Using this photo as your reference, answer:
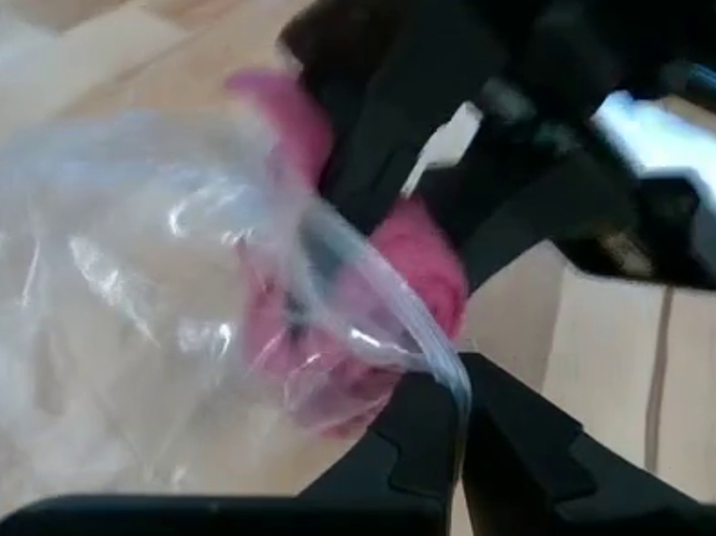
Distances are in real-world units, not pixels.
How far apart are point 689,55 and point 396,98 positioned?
2.44 inches

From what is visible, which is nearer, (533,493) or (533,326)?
(533,493)

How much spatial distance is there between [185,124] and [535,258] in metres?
0.179

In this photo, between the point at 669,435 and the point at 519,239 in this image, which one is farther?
the point at 669,435

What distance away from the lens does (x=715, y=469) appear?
0.233m

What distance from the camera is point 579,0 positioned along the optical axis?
117mm

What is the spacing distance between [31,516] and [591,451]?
0.182 ft

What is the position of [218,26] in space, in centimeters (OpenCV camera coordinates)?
(-7.9, -13.8, 34.1)

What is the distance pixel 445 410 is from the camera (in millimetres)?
78

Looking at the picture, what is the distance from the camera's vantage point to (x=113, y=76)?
0.927ft

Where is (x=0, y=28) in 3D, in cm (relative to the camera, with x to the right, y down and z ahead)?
(-16.7, -11.2, 28.1)

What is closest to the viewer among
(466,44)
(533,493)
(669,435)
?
(533,493)

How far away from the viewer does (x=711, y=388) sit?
26.4 centimetres

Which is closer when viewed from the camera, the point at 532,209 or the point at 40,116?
the point at 532,209

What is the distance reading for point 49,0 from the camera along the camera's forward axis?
30.7 cm

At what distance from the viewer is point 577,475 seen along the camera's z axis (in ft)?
0.198

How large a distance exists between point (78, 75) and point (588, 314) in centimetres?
26.2

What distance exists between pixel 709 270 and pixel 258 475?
0.483 ft

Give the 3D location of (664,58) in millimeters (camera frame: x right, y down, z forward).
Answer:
(65, -45, 122)

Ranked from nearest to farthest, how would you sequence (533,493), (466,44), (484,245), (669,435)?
(533,493), (466,44), (484,245), (669,435)

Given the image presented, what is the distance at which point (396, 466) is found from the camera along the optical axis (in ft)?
0.209

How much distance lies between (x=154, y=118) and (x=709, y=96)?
0.422 metres

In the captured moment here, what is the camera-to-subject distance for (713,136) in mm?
441
